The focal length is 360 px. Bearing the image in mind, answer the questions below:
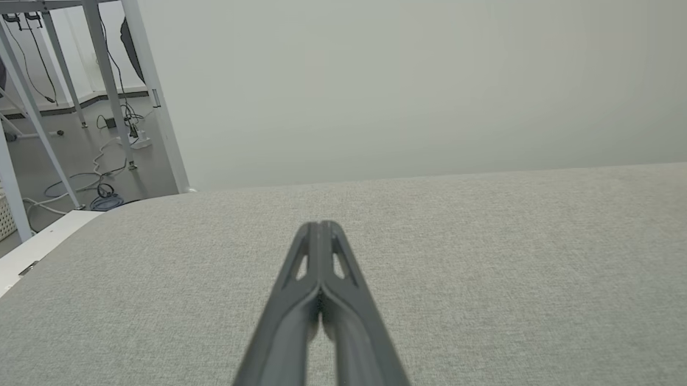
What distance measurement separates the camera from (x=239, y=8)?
592 millimetres

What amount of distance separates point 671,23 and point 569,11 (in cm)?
17.2

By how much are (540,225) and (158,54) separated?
0.65 meters

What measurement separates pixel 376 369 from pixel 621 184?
488 mm

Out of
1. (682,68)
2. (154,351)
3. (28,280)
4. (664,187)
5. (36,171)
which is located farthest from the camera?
(36,171)

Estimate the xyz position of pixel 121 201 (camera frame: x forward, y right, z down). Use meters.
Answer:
(1.270, -0.838, 0.030)

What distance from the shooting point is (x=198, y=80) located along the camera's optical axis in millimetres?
649

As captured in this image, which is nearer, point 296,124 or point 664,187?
point 664,187

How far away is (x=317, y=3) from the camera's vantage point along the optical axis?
1.944 feet

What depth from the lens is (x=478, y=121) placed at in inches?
27.42

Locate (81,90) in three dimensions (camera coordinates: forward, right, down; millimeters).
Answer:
(2385, -1869, -745)

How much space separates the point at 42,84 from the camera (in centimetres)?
213.5

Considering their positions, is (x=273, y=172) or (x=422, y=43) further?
(x=273, y=172)

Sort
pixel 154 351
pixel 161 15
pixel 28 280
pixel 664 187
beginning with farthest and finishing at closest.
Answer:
1. pixel 161 15
2. pixel 664 187
3. pixel 28 280
4. pixel 154 351

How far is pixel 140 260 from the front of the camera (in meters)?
0.34

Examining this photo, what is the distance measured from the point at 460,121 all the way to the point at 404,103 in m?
0.11

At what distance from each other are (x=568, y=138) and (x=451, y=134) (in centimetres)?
21.7

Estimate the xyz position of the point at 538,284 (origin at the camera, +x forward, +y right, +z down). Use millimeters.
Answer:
(285, 148, 70)

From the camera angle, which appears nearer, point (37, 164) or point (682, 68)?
point (682, 68)

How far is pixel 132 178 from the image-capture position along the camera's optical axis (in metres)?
1.47

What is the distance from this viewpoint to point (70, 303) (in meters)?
0.29

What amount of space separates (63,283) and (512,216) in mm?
454

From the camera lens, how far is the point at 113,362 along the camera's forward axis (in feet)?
0.78
